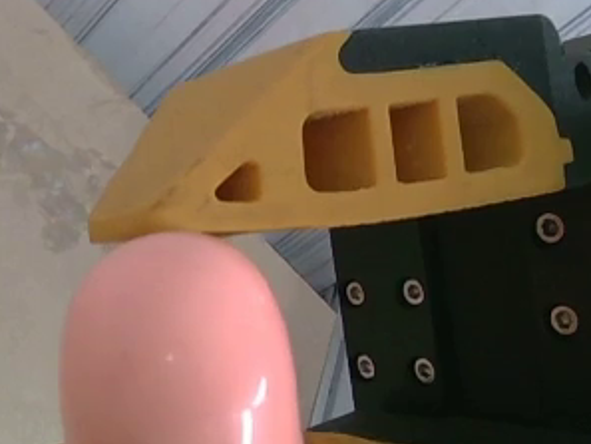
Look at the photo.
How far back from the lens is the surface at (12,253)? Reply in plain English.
Depth: 0.471 meters.

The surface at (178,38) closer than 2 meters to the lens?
Yep

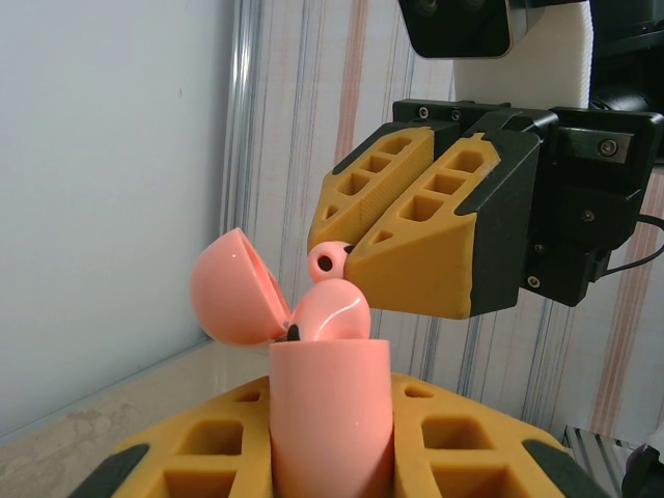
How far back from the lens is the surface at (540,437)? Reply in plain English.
Depth: 0.065 meters.

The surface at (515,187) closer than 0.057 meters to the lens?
Nope

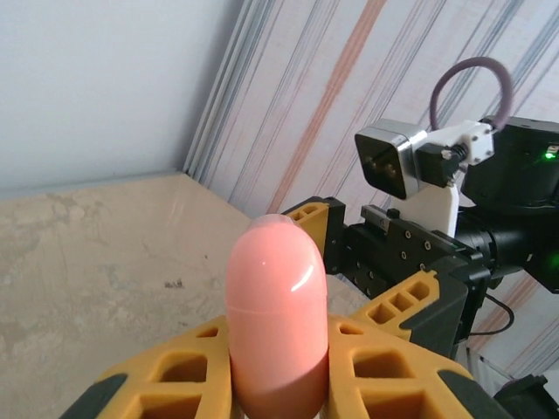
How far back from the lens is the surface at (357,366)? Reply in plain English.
Depth: 0.069 meters.

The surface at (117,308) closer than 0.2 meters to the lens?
Nope

